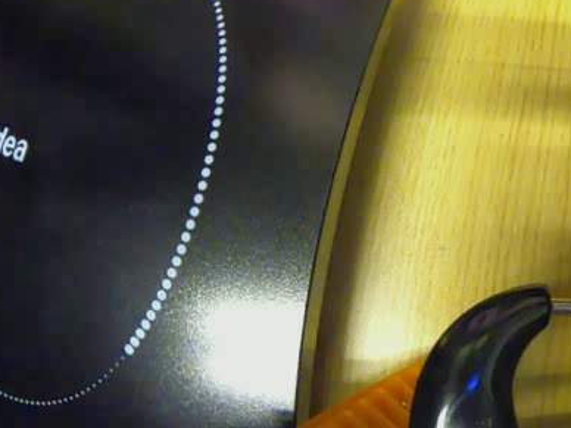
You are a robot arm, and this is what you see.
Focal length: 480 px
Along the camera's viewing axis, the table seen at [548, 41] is 0.161 m out.
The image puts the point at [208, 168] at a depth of 0.131 m.
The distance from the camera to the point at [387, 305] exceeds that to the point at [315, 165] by 0.034 m.
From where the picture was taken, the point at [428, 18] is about 0.178 m away.
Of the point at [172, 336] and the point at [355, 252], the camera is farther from the point at [355, 252].
